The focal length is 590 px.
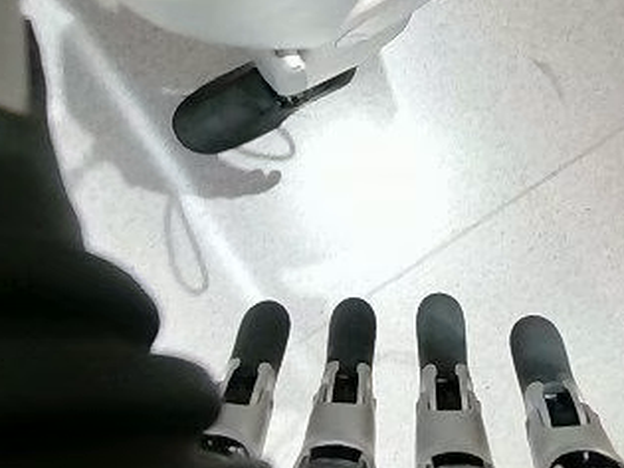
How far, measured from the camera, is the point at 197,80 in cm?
52.6

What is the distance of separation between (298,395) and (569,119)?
368 millimetres

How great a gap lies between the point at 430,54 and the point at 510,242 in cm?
19.4

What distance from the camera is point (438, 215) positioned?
545mm

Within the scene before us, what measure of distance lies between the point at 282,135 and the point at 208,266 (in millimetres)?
136

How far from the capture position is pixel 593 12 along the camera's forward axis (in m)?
0.53

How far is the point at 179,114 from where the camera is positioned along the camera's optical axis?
20.13 inches

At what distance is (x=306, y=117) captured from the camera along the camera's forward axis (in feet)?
1.77

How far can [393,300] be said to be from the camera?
548 mm

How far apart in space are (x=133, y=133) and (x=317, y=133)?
160 millimetres

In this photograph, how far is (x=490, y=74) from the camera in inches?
21.15

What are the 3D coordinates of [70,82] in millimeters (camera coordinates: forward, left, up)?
(517, 204, 129)

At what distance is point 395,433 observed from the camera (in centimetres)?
55.6

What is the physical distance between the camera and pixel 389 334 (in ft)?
1.81

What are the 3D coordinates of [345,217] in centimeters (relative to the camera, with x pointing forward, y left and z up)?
(54.1, -3.1, 1.6)

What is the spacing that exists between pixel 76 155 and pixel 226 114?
0.14m

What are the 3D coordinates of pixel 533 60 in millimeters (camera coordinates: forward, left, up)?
(536, -210, 164)

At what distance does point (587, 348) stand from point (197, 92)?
43.9cm
